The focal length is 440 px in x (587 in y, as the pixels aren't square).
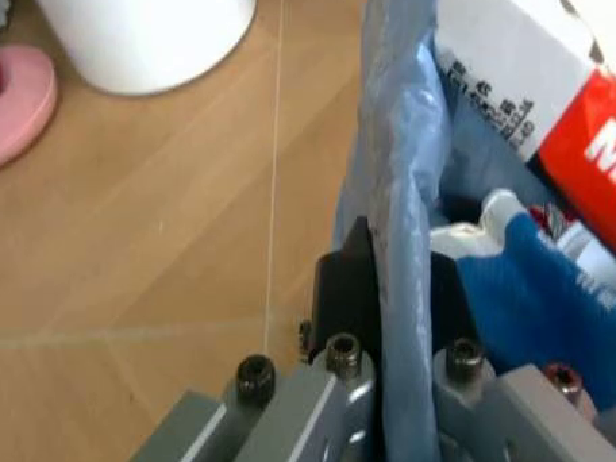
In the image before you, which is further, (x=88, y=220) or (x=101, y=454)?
(x=88, y=220)

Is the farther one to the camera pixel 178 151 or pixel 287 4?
pixel 287 4

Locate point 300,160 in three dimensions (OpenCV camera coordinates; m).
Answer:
(-0.009, -0.074, 0.612)

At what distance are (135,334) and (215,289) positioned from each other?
9.7cm

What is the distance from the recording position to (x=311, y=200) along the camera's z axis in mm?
578

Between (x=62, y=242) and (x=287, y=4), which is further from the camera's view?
(x=287, y=4)

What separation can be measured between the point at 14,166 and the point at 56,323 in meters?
0.23

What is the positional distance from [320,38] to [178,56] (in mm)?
224

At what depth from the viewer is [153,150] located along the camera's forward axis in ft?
2.13

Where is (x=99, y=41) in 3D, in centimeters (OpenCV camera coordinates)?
(-29.3, -20.1, 64.4)

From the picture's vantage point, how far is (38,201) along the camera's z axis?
0.63m

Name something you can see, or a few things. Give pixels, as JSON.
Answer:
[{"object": "liner", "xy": [393, 185]}, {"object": "blue packet", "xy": [549, 310]}]

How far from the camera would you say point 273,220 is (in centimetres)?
57.0

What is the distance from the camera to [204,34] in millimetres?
674

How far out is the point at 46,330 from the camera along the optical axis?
1.764 ft

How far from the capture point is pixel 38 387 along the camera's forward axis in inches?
20.00

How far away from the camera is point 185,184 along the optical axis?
0.61 m

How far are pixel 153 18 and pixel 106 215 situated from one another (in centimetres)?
21.2
